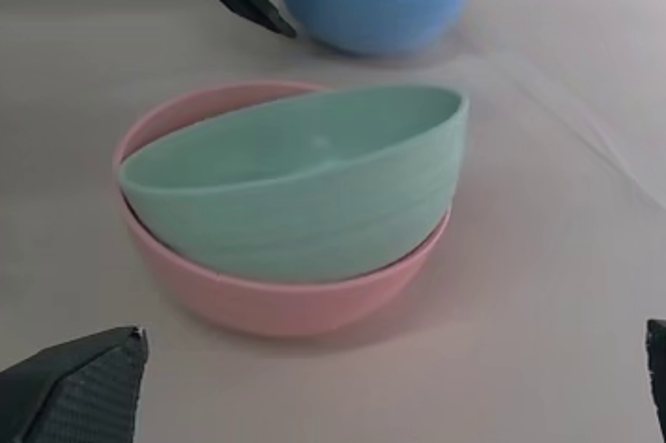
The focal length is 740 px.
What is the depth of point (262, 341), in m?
0.282
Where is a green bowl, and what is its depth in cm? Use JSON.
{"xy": [315, 187], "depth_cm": 24.2}
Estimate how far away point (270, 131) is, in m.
0.329
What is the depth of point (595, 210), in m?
0.381
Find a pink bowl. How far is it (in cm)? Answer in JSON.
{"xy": [253, 307], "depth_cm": 27.0}
